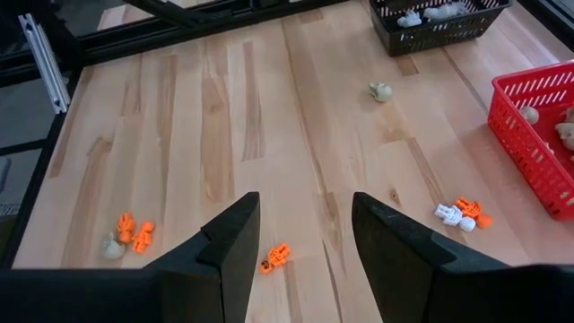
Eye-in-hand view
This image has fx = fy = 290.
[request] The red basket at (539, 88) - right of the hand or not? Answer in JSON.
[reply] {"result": true}
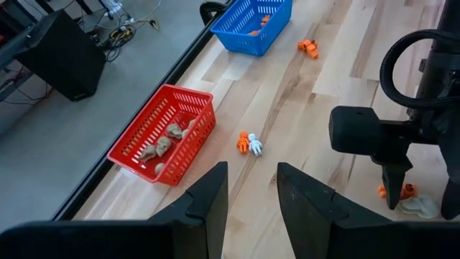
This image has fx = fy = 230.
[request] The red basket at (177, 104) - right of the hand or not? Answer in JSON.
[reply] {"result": false}
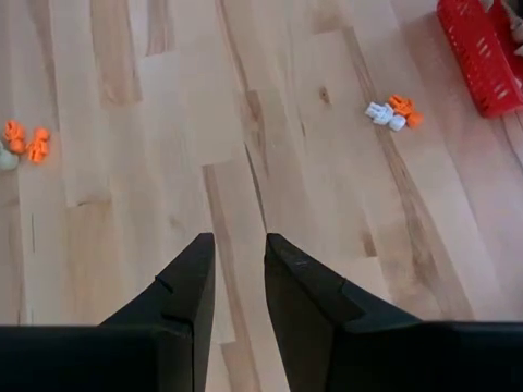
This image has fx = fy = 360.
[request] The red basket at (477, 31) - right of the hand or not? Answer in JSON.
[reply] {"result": true}
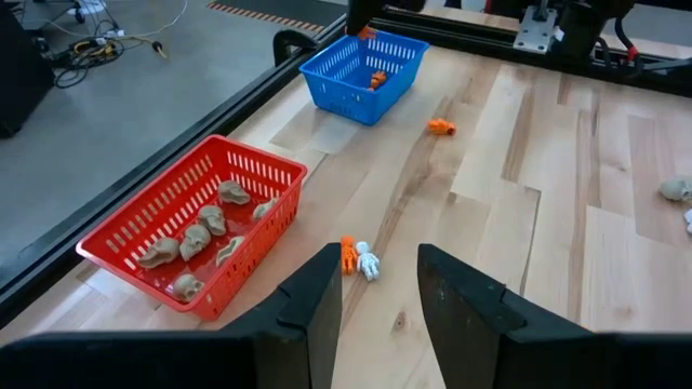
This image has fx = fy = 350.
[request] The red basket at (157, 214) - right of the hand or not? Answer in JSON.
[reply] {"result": false}
